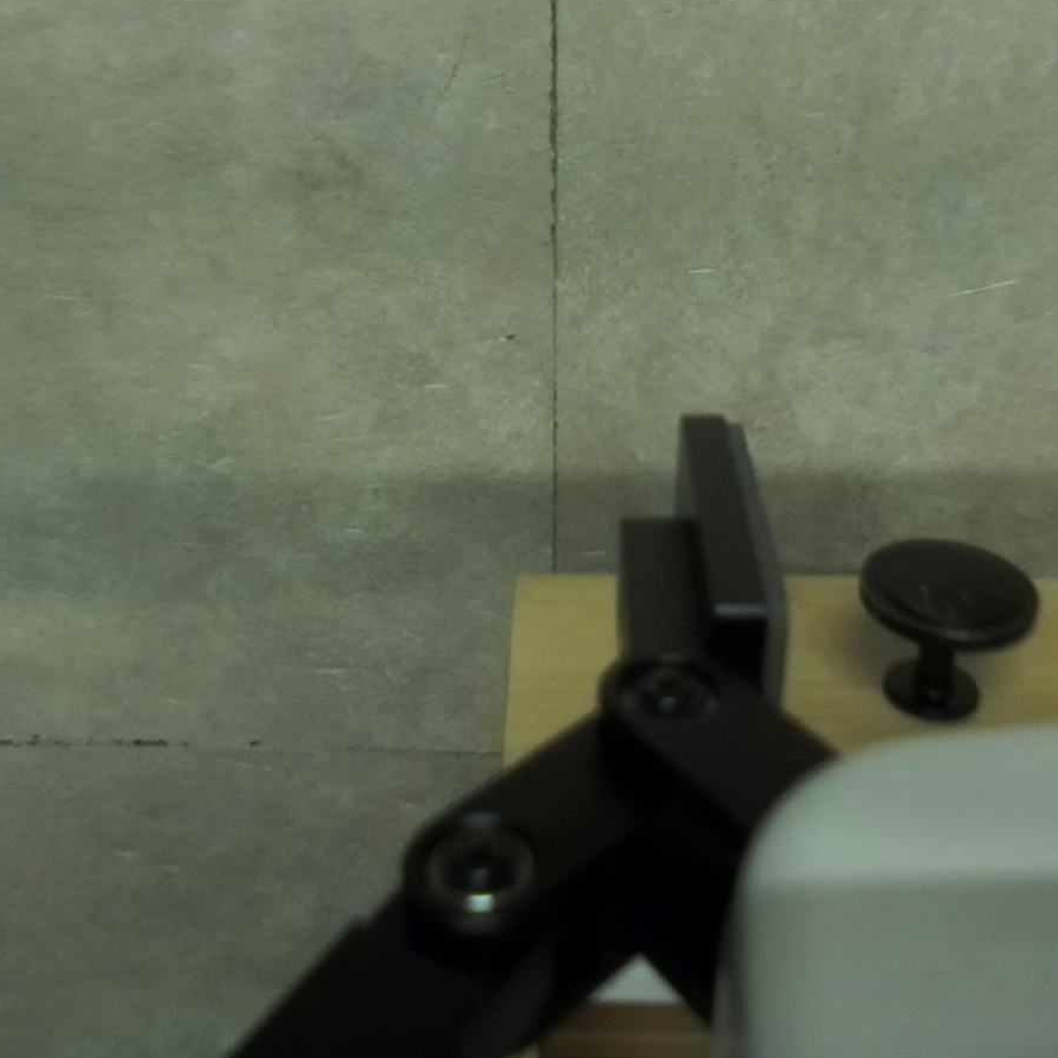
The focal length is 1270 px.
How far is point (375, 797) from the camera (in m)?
0.418
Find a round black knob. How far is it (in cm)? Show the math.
Location: (950, 596)
Opposite edges: (861, 568), (977, 651)
Size in the image = √((977 − 861)² + (651 − 568)²) = 143 px
Physical size ≈ 2.4 cm
Depth = focal length × physical size / size in the image = 1270 × 2.4 / 143 = 21.3 cm
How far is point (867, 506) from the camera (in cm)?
36.2
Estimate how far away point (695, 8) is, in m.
0.297
